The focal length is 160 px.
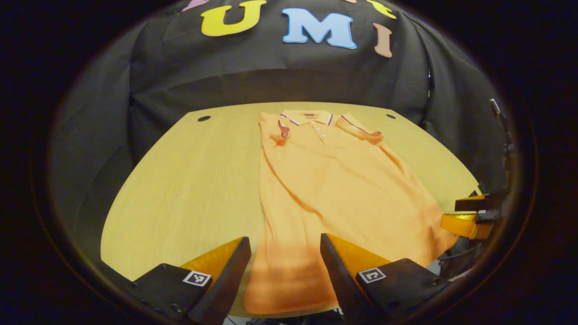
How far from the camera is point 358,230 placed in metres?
0.181

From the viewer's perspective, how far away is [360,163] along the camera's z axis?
1.001 ft

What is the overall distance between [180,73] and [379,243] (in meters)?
1.008

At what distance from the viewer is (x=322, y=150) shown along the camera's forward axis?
1.122 ft

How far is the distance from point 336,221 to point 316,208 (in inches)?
1.42

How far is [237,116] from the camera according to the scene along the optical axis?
0.532m

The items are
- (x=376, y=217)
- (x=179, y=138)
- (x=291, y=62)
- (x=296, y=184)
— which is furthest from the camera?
(x=291, y=62)

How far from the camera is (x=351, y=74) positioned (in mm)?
625

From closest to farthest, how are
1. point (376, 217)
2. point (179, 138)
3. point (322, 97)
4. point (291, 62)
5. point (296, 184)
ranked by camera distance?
point (376, 217)
point (296, 184)
point (179, 138)
point (291, 62)
point (322, 97)

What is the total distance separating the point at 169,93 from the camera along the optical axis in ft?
1.886

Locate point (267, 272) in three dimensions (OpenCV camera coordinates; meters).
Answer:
(-0.024, 0.143, 0.135)

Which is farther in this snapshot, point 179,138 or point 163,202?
point 179,138

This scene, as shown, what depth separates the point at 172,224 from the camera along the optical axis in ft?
0.573

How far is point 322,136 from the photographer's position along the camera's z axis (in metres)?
0.400

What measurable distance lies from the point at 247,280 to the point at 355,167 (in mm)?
289

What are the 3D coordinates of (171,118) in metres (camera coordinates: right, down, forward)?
(-0.664, -0.293, 0.670)

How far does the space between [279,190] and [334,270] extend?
0.560 ft

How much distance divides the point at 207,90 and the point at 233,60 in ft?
0.698

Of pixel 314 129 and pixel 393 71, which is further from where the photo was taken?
pixel 393 71

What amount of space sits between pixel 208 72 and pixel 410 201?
2.997 feet

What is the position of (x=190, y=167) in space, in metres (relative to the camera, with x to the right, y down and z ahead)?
(-0.214, 0.010, 0.288)

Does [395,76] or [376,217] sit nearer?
[376,217]

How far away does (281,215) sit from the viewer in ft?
0.667
